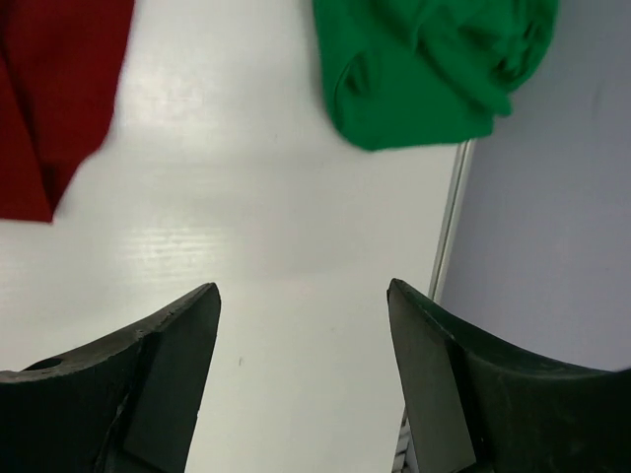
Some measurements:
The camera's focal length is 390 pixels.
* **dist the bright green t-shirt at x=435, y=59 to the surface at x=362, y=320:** 0.226 meters
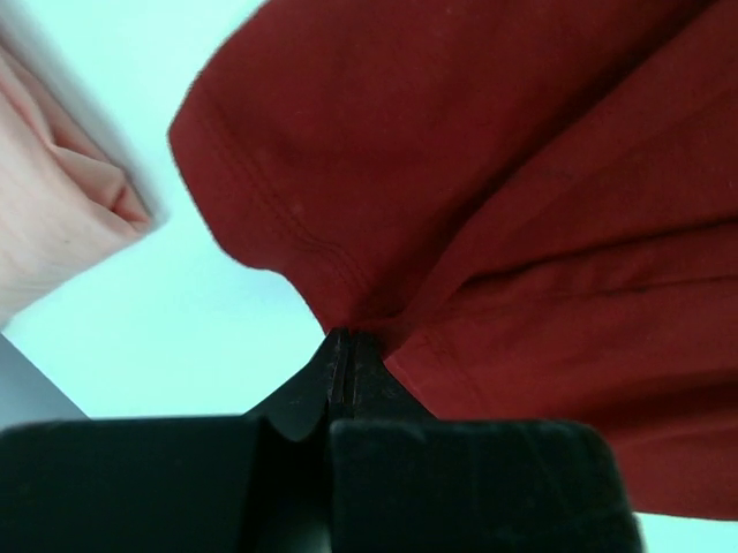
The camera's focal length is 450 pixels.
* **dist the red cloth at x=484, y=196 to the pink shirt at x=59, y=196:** 0.156 meters
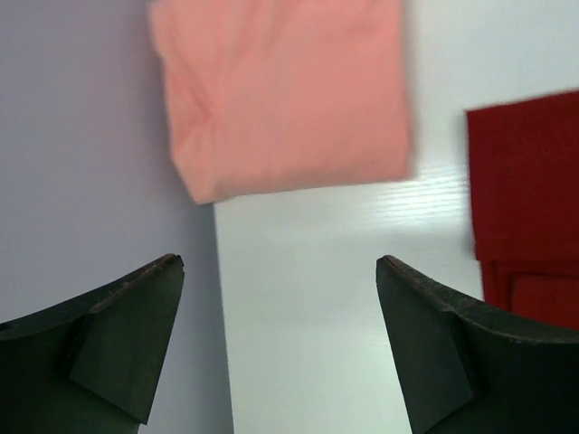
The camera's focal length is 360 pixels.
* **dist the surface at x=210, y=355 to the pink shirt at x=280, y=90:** 0.297 meters
